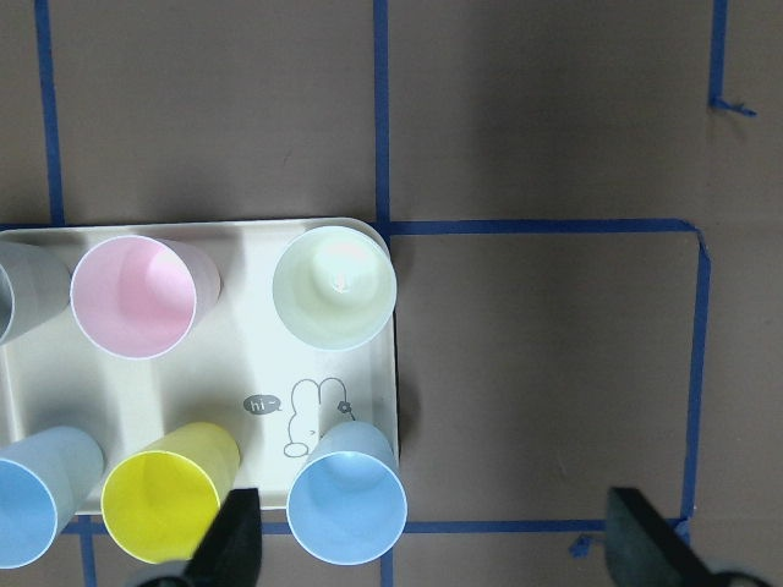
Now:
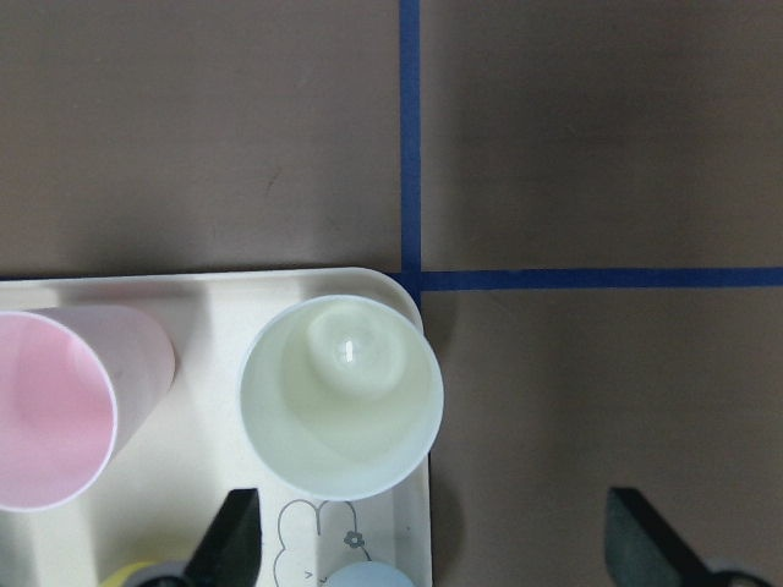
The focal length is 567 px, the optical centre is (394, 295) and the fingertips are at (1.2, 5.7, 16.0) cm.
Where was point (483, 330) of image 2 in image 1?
[433, 262]
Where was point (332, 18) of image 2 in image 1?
[327, 44]
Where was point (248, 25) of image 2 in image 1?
[269, 48]
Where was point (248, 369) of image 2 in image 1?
[276, 276]
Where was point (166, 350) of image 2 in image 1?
[215, 275]
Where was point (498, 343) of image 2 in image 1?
[443, 271]
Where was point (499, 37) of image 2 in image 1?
[443, 56]
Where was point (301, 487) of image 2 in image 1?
[309, 346]
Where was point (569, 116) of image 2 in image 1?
[493, 112]
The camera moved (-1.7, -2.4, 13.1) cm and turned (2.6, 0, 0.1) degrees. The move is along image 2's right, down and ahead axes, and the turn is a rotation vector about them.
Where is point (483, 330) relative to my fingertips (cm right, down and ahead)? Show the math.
Match in image 1: (433, 262)
Lens distortion: small
Corrected for the turn = (433, 262) rotated by (-2.6, 0, -0.1) degrees = (433, 288)
Shift in x = 433 - 483 = -50 px
Pixels from centre = 433 - 394 = 39 px
Depth = (focal length * move right - pixels from centre * move ahead) / shift = (567 * (-1.7) - 39 * 13.1) / (-50) = (-963.9 - 510.9) / (-50) = -1474.8 / (-50) = 29.5 cm
Right of the camera = (x - centre x) * depth / focal length = (483 - 394) * 29.5 / 567 = 4.6 cm
Down from the camera = (y - centre y) * depth / focal length = (330 - 295) * 29.5 / 567 = 1.8 cm
Offset = (right, down, depth) - fingertips = (4.6, 1.8, 29.5) - (1.2, 5.7, 16.0) = (3.4, -3.9, 13.5) cm
Would closing now pinch that exact spot? no
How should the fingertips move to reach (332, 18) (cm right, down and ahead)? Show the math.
Match in image 1: (327, 44)
Lens distortion: small
Corrected for the turn = (327, 44) rotated by (-2.6, 0, -0.1) degrees = (328, 74)
Shift in y = 74 - 18 = 56 px
Pixels from centre = 74 - 295 = -221 px
Depth = (focal length * move down - pixels from centre * move ahead) / shift = (567 * (-2.4) - (-221) * 13.1) / 56 = (-1360.8 - (-2895.1)) / 56 = 1534.3 / 56 = 27.4 cm
Right of the camera = (x - centre x) * depth / focal length = (332 - 394) * 27.4 / 567 = -3.0 cm
Down from the camera = (y - centre y) * depth / focal length = (18 - 295) * 27.4 / 567 = -13.4 cm
Offset = (right, down, depth) - fingertips = (-3.0, -13.4, 27.4) - (1.2, 5.7, 16.0) = (-4.2, -19.1, 11.4) cm
Would closing now pinch that exact spot? no
